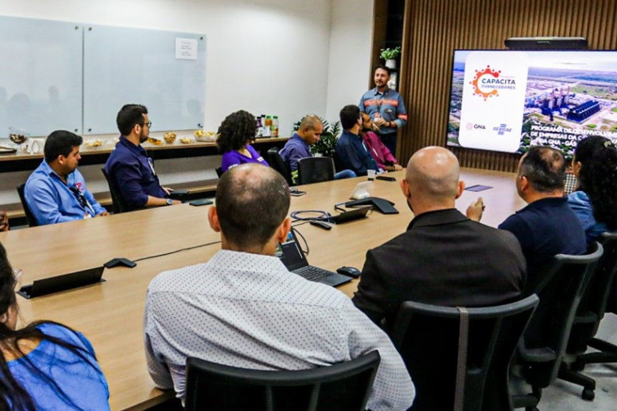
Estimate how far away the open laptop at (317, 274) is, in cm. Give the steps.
Edges: (280, 244), (338, 286)
Real size ≈ 28.6 cm
Size in pixels = √((338 - 280)² + (286 - 244)²) = 72 px
Focal length ≈ 710 px
Distance from the camera = focal length · real size / size in pixels = 710 · 28.6 / 72 = 282.0 cm
